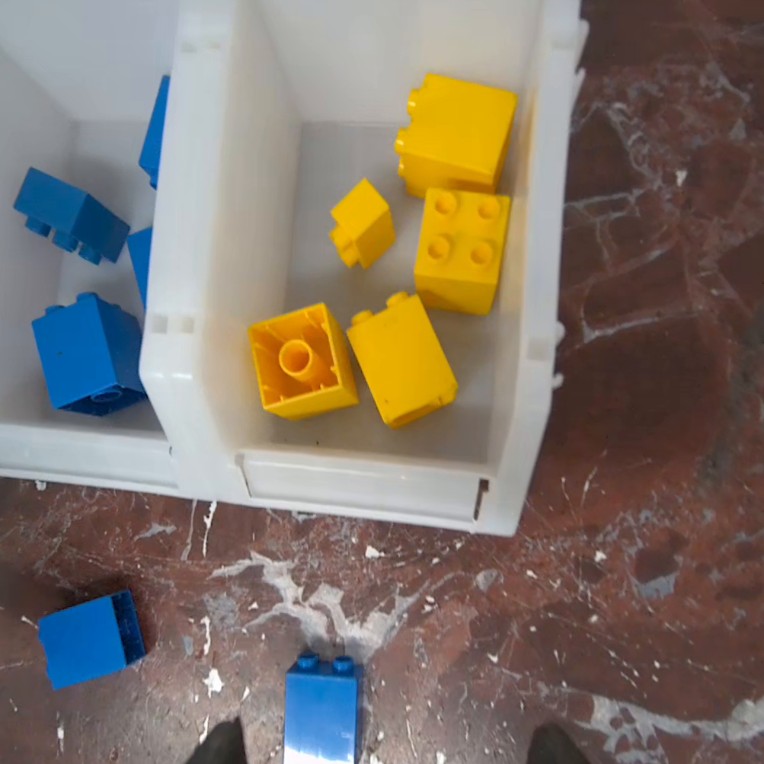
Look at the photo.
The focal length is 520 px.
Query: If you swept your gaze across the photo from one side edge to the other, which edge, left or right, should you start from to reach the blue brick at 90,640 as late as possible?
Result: right
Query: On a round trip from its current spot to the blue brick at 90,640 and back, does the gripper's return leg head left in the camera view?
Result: no
